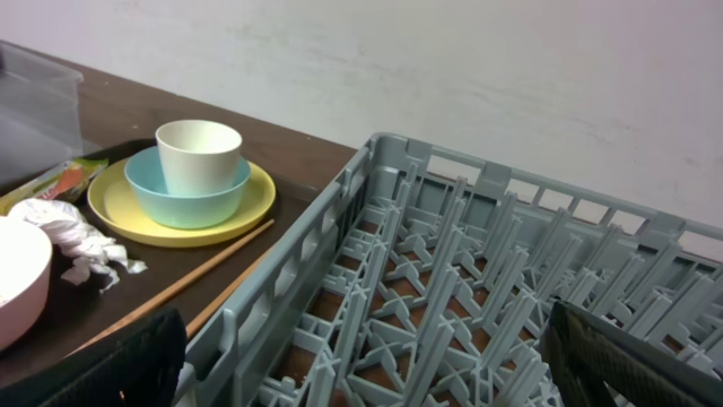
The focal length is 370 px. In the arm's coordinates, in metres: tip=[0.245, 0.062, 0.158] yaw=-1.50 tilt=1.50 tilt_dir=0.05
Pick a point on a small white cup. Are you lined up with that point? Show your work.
Small white cup: pixel (199, 143)
Going straight down, the gripper lands: below the image
Error right in the image: about -0.151 m
Error up in the image: about 0.285 m
Image right, in the arm's axes = (cos(yaw), sin(yaw)) = (cos(-1.50), sin(-1.50)) = (0.071, -0.997)
Image up, in the arm's axes = (-sin(yaw), cos(yaw)) = (0.997, 0.071)
Move = error right * image right + error up * image up = -0.151 * (0.071, -0.997) + 0.285 * (0.997, 0.071) = (0.273, 0.171) m
New position = tip + move = (0.245, 0.062) + (0.273, 0.171) = (0.518, 0.233) m
Distance to move = sqrt(0.273^2 + 0.171^2) = 0.322 m
Lined up (within 0.02 m)? 0.322 >= 0.02, so no
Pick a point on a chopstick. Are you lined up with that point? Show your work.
Chopstick: pixel (205, 267)
Going straight down, the gripper lands: below the image
Error right in the image: about -0.113 m
Error up in the image: about 0.189 m
Image right, in the arm's axes = (cos(yaw), sin(yaw)) = (cos(-1.50), sin(-1.50)) = (0.071, -0.997)
Image up, in the arm's axes = (-sin(yaw), cos(yaw)) = (0.997, 0.071)
Move = error right * image right + error up * image up = -0.113 * (0.071, -0.997) + 0.189 * (0.997, 0.071) = (0.180, 0.126) m
New position = tip + move = (0.245, 0.062) + (0.180, 0.126) = (0.425, 0.188) m
Distance to move = sqrt(0.180^2 + 0.126^2) = 0.220 m
Lined up (within 0.02 m)? 0.220 >= 0.02, so no
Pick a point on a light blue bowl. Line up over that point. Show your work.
Light blue bowl: pixel (182, 213)
Going straight down, the gripper lands: below the image
Error right in the image: about -0.148 m
Error up in the image: about 0.230 m
Image right, in the arm's axes = (cos(yaw), sin(yaw)) = (cos(-1.50), sin(-1.50)) = (0.071, -0.997)
Image up, in the arm's axes = (-sin(yaw), cos(yaw)) = (0.997, 0.071)
Move = error right * image right + error up * image up = -0.148 * (0.071, -0.997) + 0.230 * (0.997, 0.071) = (0.219, 0.164) m
New position = tip + move = (0.245, 0.062) + (0.219, 0.164) = (0.464, 0.226) m
Distance to move = sqrt(0.219^2 + 0.164^2) = 0.274 m
Lined up to begin with (within 0.02 m)? 0.274 >= 0.02, so no
